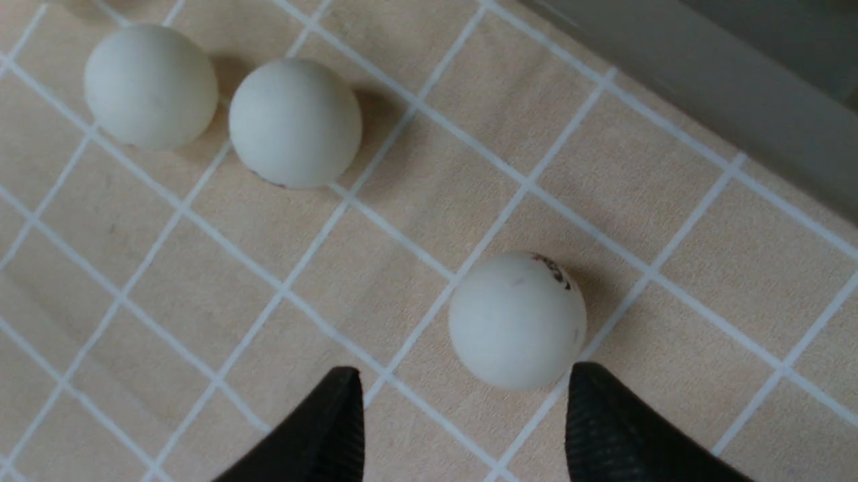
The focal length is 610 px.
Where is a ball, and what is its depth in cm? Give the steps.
Pixel: (517, 303)
Edges: (517, 252), (517, 389)
Size in the image = 389 − 252 = 137 px
Real size ≈ 3.9 cm
Distance from the camera = focal length × real size / size in the image = 610 × 3.9 / 137 = 17.4 cm
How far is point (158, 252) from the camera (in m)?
0.225
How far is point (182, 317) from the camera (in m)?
0.222
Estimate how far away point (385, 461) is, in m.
0.205
